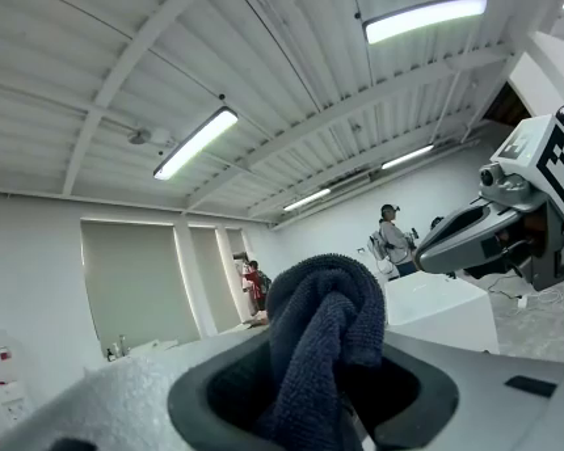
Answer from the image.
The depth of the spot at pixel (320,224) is 4.9m.
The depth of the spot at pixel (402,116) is 2.6m.
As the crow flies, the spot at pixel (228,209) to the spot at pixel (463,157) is 5.6m.
